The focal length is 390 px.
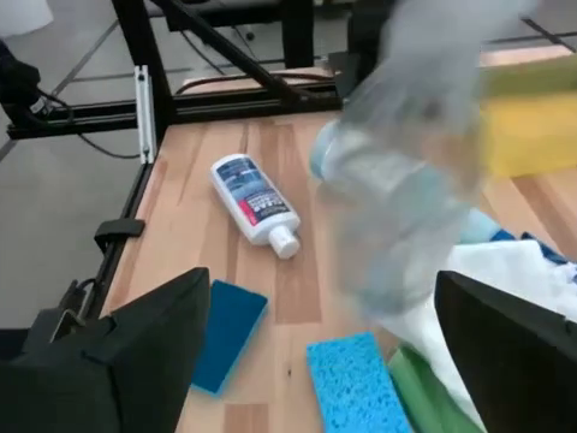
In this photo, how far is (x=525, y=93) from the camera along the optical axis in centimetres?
63.9

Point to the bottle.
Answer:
[402, 191]

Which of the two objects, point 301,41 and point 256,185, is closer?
point 256,185

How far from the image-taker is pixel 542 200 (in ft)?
1.568

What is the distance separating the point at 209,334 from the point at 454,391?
21.4cm

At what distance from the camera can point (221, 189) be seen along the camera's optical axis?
50.0 centimetres

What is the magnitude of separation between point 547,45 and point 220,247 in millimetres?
3419

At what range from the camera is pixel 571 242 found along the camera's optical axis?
428 mm

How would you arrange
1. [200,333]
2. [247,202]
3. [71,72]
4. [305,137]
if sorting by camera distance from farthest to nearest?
[71,72] → [305,137] → [247,202] → [200,333]

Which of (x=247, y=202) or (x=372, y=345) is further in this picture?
(x=247, y=202)

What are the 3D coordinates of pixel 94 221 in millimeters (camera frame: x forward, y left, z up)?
(1729, 864, -24)

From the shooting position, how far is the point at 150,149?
60.8cm

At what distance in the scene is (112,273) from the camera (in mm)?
447

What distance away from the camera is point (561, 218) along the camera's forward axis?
0.454m

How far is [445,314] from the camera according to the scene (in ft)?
0.333

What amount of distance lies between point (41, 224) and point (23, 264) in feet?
0.773

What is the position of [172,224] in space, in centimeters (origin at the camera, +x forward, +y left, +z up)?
(50.0, 14.9, -1.0)

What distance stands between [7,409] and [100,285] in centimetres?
43.7
